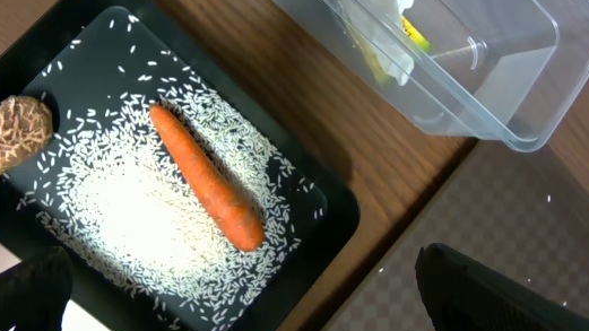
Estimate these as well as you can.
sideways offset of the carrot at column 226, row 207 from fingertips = 1.3 cm to the left
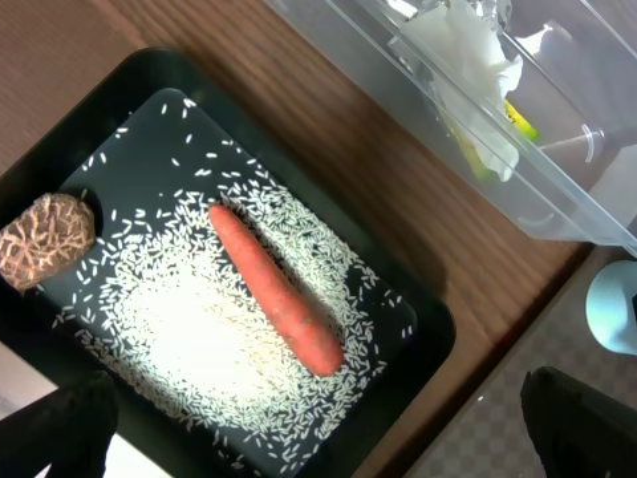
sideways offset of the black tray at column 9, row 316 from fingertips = 19.1 cm to the left
